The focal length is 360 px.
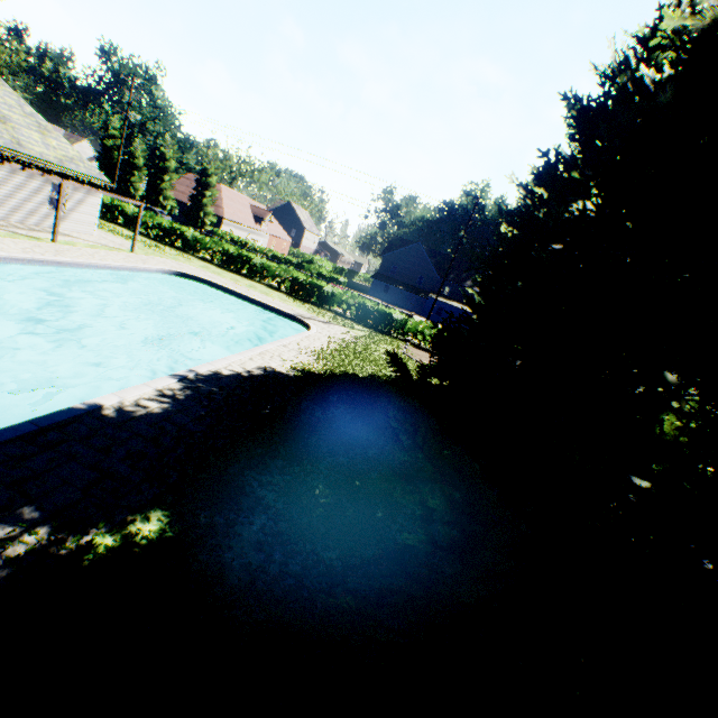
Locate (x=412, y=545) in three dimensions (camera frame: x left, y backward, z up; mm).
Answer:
(-971, -6543, -3404)

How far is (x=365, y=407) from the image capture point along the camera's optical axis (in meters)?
12.0

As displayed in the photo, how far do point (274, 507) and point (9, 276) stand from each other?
1533 centimetres

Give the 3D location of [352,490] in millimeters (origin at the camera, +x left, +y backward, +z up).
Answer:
(128, -7473, -2744)

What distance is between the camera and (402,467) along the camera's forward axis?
9070 mm

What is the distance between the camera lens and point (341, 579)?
5340mm

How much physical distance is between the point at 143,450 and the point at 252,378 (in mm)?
4718

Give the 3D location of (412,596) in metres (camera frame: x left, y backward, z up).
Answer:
(-0.29, -1.98, -1.31)

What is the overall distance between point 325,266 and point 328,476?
162ft

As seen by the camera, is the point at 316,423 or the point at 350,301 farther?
the point at 350,301

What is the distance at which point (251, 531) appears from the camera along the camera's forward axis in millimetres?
5574

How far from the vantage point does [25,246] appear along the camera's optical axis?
50.3 ft

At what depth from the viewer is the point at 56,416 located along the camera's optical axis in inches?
248

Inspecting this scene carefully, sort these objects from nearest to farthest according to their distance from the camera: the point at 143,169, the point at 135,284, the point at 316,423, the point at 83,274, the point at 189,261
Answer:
1. the point at 316,423
2. the point at 83,274
3. the point at 135,284
4. the point at 189,261
5. the point at 143,169

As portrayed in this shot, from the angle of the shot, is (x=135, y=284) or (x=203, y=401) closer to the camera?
(x=203, y=401)

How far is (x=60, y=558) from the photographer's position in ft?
13.7

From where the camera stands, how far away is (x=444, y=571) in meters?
6.19

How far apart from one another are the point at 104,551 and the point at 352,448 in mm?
5526

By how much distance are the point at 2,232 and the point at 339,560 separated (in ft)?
68.0

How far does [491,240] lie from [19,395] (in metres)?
72.1

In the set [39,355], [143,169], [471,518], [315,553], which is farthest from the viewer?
[143,169]

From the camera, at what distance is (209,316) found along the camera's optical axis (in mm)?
23328

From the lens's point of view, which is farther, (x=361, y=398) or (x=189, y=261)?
(x=189, y=261)
